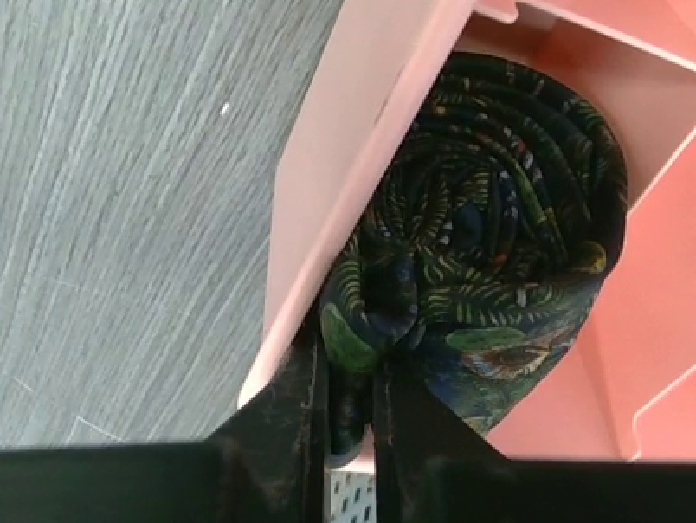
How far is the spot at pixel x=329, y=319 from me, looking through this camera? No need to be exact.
12 centimeters
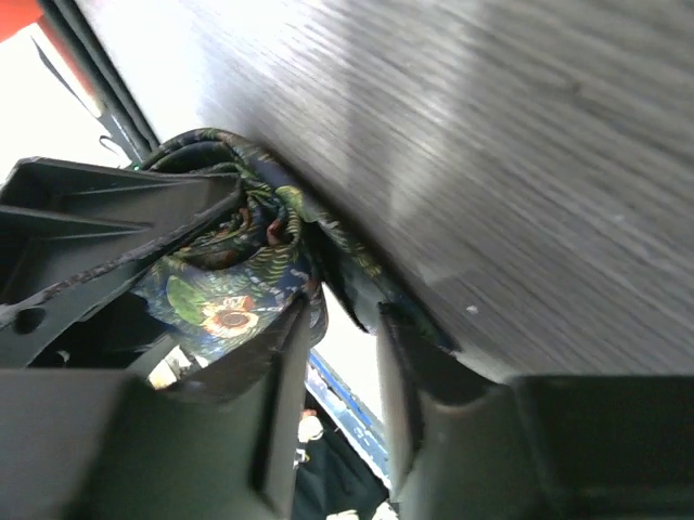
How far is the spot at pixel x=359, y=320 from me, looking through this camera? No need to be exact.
17 centimeters
